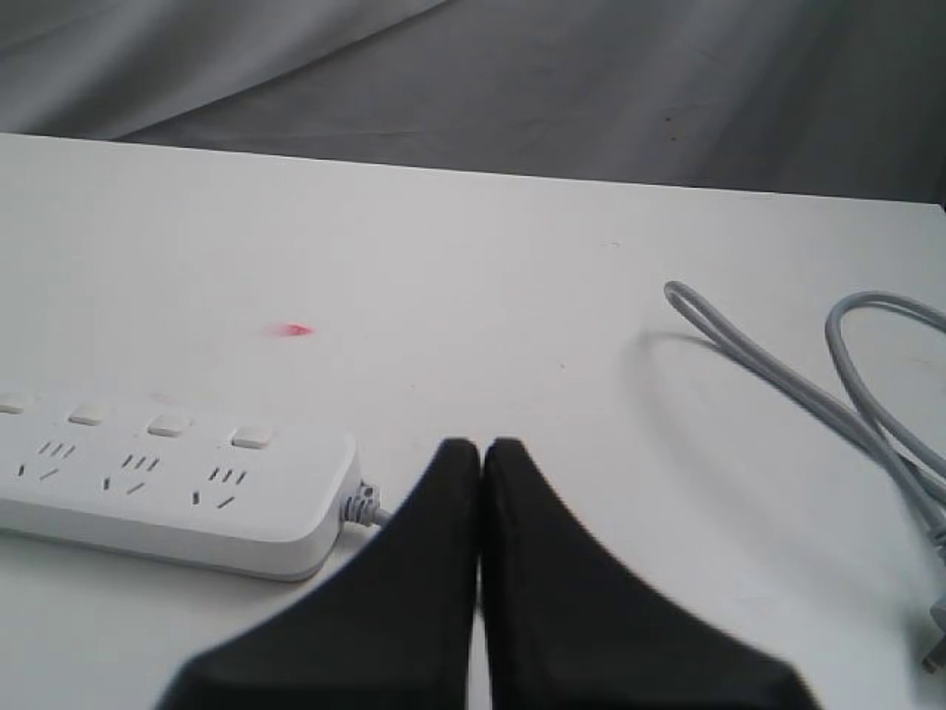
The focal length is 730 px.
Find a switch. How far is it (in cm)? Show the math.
Pixel: (252, 437)
Edges: (234, 435), (270, 439)
Size in pixels = sqrt((270 - 234)**2 + (439 - 435)**2) = 36 px
Actual size ~ 1.7 cm
Depth = focal length * actual size / size in pixels = 730 * 1.7 / 36 = 34.5 cm
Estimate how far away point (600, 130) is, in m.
1.21
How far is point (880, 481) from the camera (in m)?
0.37
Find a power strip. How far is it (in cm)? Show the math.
Pixel: (133, 477)
Edges: (161, 558), (184, 411)
Size in pixels = sqrt((184 - 161)**2 + (558 - 411)**2) = 149 px
Actual size ~ 7.1 cm
Depth = focal length * actual size / size in pixels = 730 * 7.1 / 149 = 34.8 cm
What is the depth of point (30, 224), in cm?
59.8
